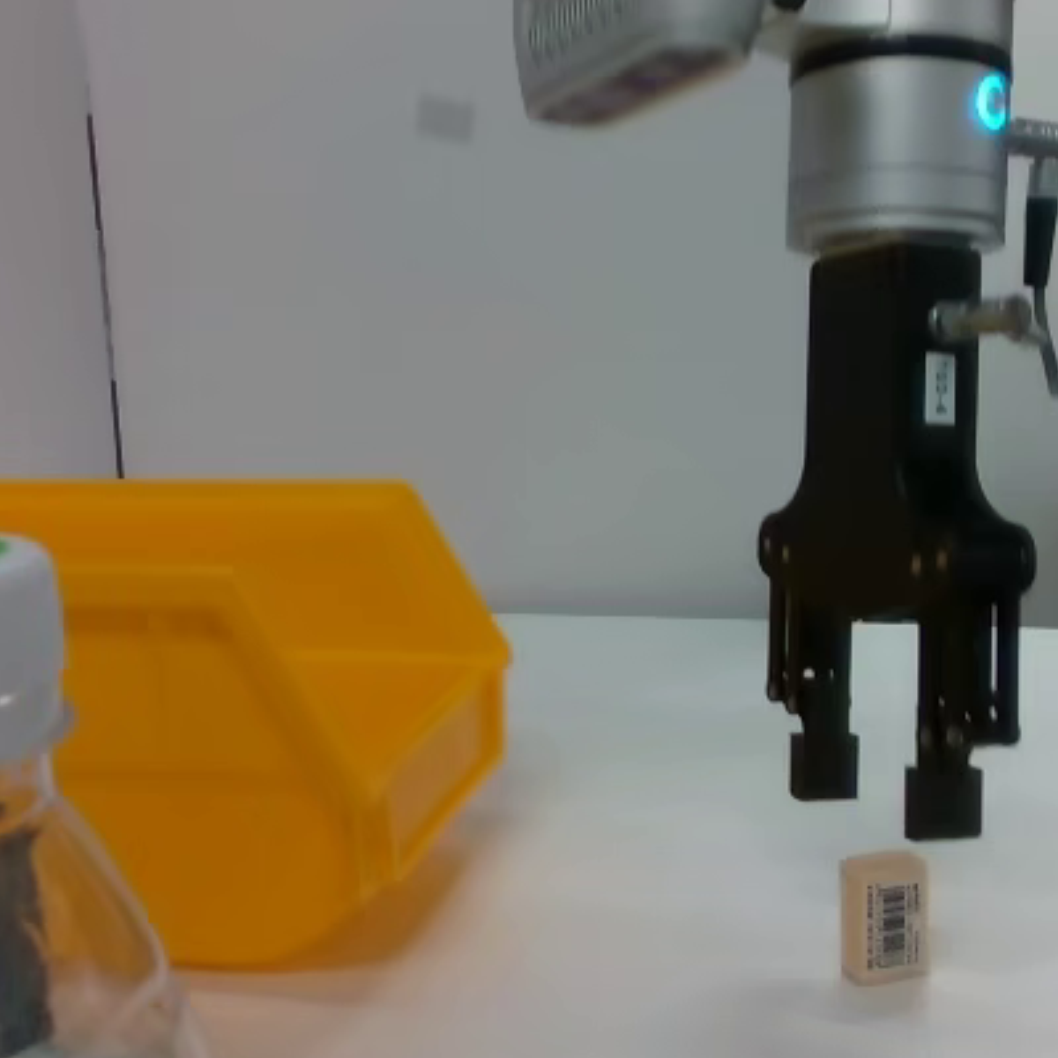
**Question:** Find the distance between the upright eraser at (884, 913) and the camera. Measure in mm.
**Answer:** 423 millimeters

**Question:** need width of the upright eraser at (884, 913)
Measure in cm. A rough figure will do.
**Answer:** 2 centimeters

